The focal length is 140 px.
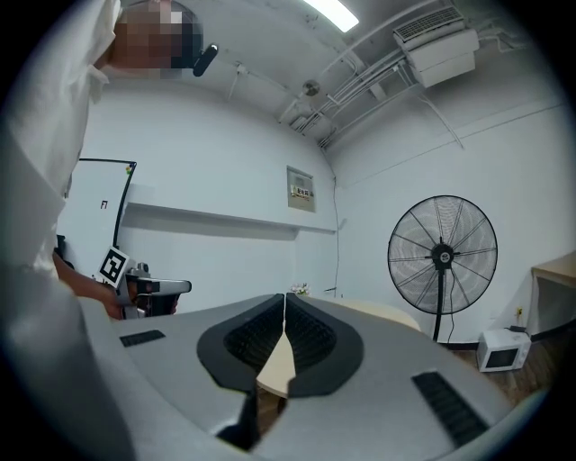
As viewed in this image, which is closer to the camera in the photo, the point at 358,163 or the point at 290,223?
the point at 290,223

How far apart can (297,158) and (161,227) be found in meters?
1.769

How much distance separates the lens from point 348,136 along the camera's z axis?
1.900 m

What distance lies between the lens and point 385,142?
1427 millimetres

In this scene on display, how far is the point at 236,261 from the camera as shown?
1.219m

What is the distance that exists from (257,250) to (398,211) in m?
1.663

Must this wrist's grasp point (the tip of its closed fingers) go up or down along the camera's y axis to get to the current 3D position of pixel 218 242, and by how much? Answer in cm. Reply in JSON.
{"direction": "down", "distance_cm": 7.4}

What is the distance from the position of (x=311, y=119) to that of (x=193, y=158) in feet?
5.761

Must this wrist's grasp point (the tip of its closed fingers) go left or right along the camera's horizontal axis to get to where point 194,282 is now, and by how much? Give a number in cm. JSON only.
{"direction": "left", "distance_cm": 78.1}

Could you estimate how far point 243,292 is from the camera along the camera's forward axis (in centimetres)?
119.6

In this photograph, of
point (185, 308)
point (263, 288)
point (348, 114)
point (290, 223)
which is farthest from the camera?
point (348, 114)

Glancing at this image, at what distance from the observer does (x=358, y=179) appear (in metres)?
1.796

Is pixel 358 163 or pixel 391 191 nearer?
pixel 391 191

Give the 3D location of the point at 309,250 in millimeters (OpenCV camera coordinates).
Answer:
(254, 270, 1639)

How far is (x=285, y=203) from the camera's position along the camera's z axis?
59.25 inches

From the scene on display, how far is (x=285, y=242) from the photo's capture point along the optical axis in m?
1.579

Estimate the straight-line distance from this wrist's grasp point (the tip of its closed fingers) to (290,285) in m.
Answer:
1.519

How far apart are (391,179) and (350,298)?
1695 millimetres

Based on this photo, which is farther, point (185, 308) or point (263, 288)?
point (263, 288)

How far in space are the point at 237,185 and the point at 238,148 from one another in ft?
1.513

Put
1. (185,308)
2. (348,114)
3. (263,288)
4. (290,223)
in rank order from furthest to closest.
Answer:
(348,114) > (290,223) > (263,288) > (185,308)

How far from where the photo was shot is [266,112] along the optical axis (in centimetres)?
165.5

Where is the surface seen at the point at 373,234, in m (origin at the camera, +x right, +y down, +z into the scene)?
(1.096, 0.075, 1.579)

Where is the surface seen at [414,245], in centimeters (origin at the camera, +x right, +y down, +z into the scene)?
(88.3, 11.7, 75.0)

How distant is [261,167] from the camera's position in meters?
1.415

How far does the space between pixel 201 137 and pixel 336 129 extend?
198.1 centimetres

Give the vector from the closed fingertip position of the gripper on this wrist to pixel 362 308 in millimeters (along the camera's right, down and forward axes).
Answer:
(498, 478, 660)
